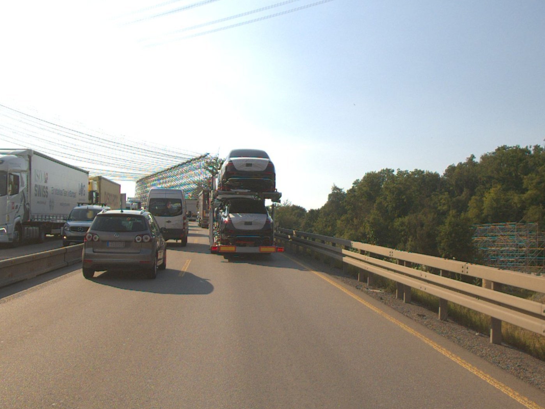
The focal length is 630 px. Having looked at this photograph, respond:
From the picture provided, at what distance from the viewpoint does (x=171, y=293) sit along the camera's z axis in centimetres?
1221

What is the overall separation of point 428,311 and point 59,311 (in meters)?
6.15

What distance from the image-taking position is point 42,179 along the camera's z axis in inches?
1140

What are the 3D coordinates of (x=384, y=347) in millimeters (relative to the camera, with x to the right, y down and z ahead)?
(1343, 1628, 7582)

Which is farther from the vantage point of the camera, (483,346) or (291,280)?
(291,280)

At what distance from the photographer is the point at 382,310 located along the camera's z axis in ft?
34.6

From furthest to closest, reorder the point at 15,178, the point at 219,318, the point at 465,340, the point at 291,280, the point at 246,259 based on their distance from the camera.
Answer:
the point at 15,178 → the point at 246,259 → the point at 291,280 → the point at 219,318 → the point at 465,340

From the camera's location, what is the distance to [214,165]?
25515mm

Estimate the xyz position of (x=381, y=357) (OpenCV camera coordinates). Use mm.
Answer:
(1211, 1626, 7073)

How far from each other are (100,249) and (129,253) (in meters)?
0.64

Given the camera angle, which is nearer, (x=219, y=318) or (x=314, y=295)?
(x=219, y=318)

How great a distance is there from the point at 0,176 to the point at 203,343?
21.0 meters

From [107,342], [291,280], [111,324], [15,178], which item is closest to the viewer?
[107,342]

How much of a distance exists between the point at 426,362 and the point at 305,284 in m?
7.71

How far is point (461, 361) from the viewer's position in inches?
267

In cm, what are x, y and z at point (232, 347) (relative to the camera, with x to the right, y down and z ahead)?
(-46, 160, 739)

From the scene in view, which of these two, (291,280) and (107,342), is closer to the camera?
(107,342)

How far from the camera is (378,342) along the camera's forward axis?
788 cm

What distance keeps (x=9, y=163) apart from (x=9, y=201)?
1.49 m

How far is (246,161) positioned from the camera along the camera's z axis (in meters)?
21.0

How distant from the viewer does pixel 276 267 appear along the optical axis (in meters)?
19.2

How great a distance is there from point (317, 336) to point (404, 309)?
339 cm

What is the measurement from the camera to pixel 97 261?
14.1 m
